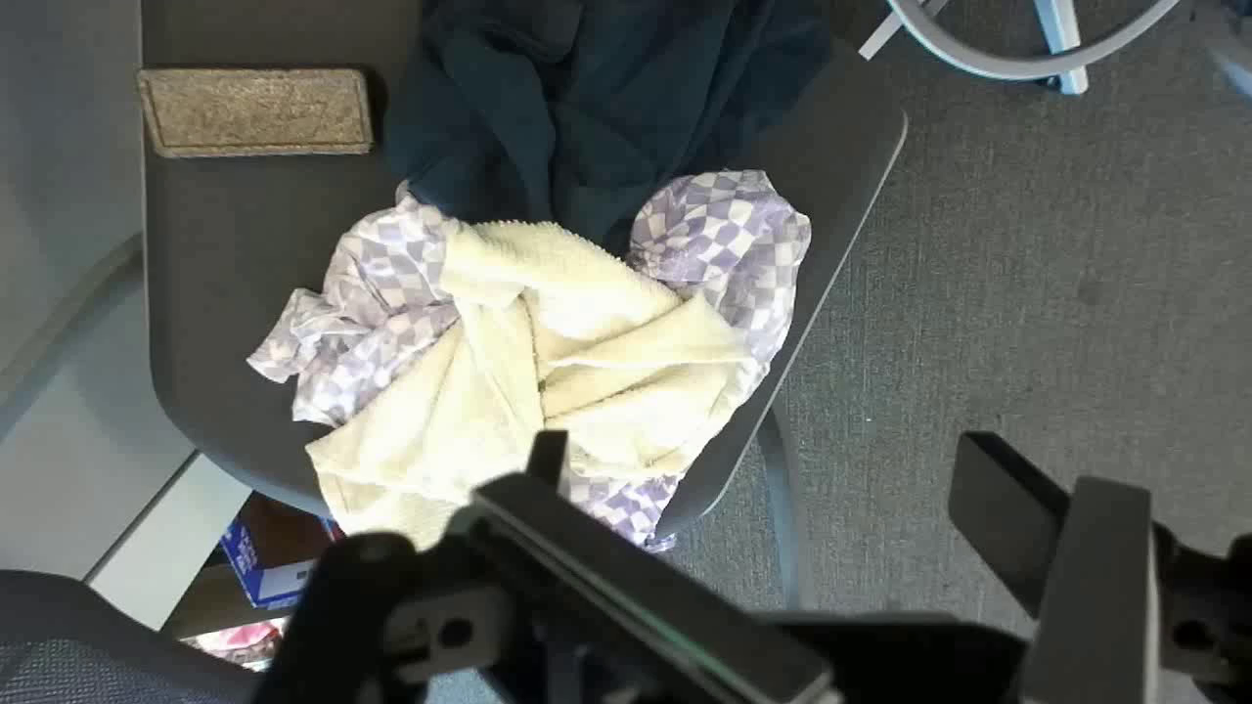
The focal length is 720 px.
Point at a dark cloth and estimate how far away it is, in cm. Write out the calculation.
Pixel: (598, 108)
Endpoints: (383, 127), (767, 127)
Size in the image = 767 - 383 = 384 px
Physical size ≈ 23.6 cm
Distance from the camera = focal length × physical size / size in the image = 720 × 23.6 / 384 = 44.2 cm
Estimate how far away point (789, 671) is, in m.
0.072
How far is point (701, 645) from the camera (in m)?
0.078
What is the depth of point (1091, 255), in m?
1.330
